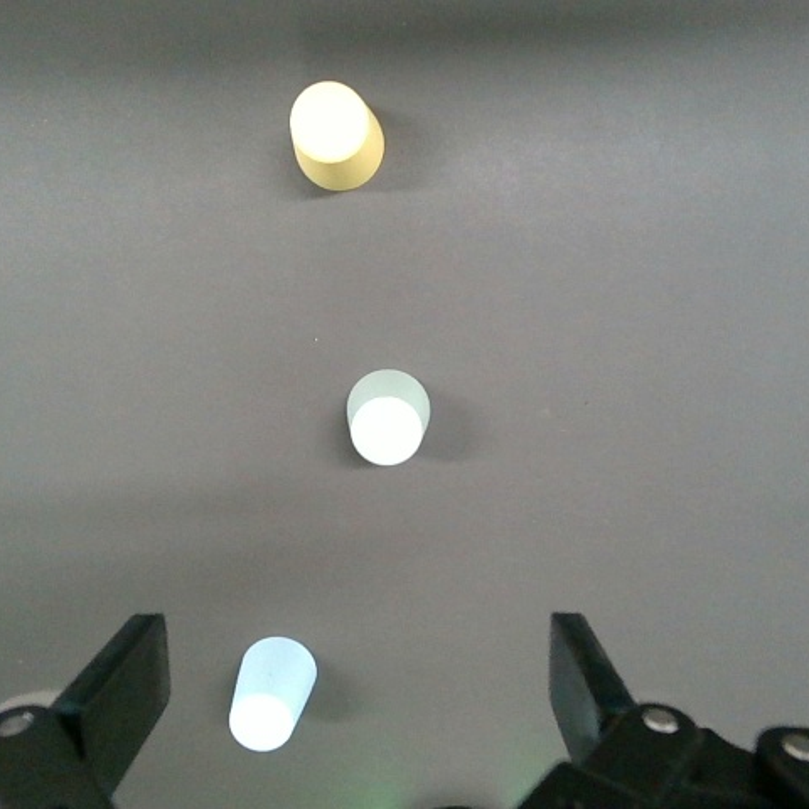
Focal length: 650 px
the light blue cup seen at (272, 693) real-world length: 0.107 metres
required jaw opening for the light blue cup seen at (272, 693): 0.067 metres
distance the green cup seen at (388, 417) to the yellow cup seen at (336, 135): 0.213 metres
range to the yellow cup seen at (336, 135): 0.474 metres
